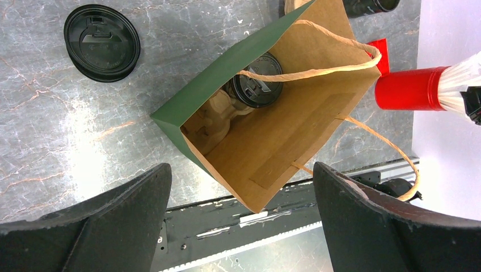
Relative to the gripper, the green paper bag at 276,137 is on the right.
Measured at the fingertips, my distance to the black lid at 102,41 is 0.311 meters.
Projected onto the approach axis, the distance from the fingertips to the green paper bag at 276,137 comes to 0.119 meters.
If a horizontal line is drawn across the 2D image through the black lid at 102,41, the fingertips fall below it.
